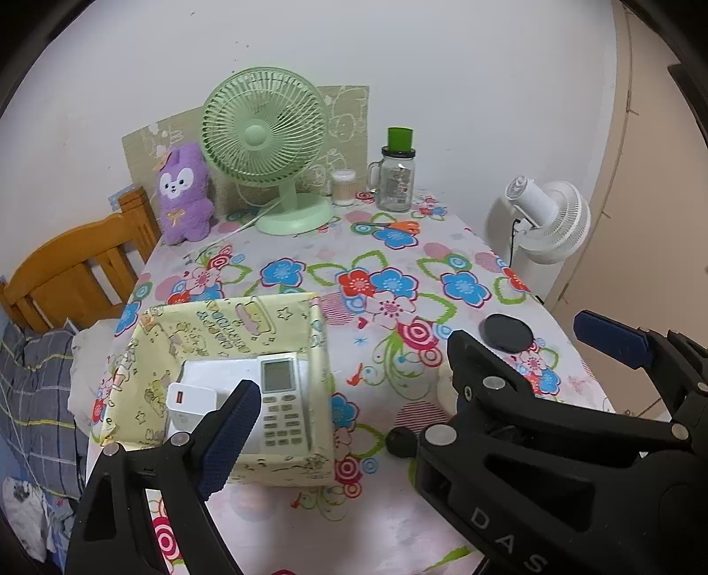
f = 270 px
Between the white remote at <283, 405> and pixel <443, 272>, the one more in the foreground is the white remote at <283, 405>.
Looking through the camera, pixel <465, 136> is about 605 millimeters away.
The white remote at <283, 405> and pixel <529, 270> sit about 1272 millimeters from each other.
Pixel <378, 262> is at a depth of 443 millimeters.
The distance from the camera to pixel <286, 358> is 278 millimeters.
In the comparison between pixel <158, 400> and pixel <529, 270>, the closer to the camera is pixel <158, 400>.
